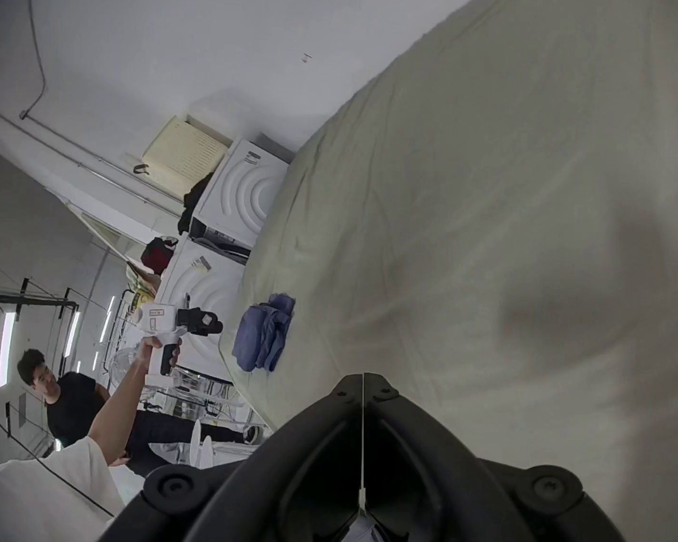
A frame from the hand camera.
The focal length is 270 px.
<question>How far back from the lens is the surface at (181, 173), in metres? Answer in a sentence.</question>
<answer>From where the picture was taken, the surface at (181, 173) is about 1.367 m away.</answer>
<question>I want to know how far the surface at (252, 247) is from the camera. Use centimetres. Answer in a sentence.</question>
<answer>The estimated depth of the surface at (252, 247) from the camera is 132.3 cm.</answer>
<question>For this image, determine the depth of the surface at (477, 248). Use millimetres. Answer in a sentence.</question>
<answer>The estimated depth of the surface at (477, 248) from the camera is 232 mm.</answer>
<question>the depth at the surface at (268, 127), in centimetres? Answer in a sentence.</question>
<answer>The depth of the surface at (268, 127) is 141.3 cm.</answer>
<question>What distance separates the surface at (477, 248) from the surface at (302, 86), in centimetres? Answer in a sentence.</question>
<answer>Taking depth into account, the surface at (477, 248) and the surface at (302, 86) are 125.2 cm apart.</answer>
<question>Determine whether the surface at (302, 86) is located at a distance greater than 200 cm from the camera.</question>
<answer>no</answer>
